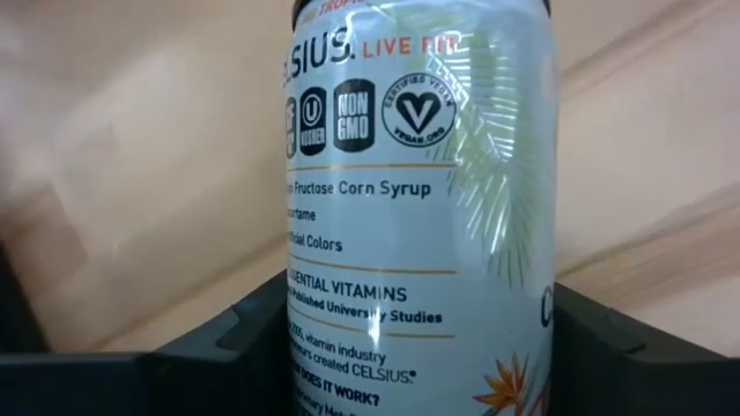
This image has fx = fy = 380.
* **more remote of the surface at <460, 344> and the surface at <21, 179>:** The surface at <21, 179>
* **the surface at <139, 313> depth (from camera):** 14.7 cm
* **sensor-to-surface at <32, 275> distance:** 15.5 cm
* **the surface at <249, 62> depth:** 13.8 cm
